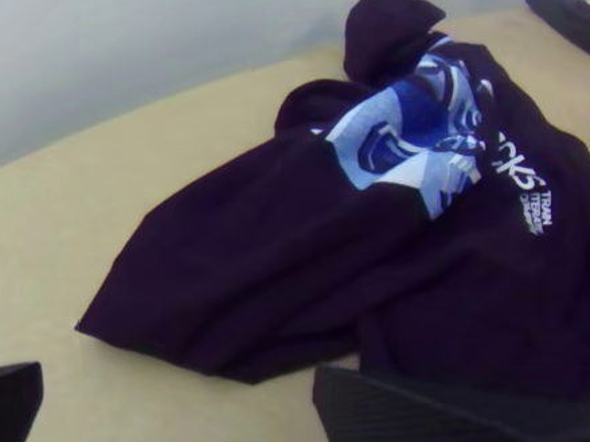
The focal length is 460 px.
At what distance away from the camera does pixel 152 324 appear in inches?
10.25

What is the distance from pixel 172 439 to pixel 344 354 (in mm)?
108

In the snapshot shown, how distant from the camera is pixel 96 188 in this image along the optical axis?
0.379m

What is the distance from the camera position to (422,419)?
0.228 ft

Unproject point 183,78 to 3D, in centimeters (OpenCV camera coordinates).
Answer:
(-14.3, -19.5, 59.6)

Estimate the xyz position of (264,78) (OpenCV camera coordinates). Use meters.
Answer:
(-0.028, -0.152, 0.481)

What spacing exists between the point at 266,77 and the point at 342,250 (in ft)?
0.889

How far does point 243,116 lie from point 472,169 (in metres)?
0.229

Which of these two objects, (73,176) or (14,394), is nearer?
(14,394)

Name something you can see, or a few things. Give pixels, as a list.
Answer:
- t-shirt [261, 251]

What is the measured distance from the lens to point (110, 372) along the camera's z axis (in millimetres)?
256

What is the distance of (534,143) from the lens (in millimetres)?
334

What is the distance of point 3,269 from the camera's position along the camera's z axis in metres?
0.320

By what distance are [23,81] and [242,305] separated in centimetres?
43.8

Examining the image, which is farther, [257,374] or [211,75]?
[211,75]

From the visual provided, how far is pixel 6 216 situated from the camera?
364mm

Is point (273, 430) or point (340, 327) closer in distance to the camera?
point (273, 430)

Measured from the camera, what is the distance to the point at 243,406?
242 millimetres
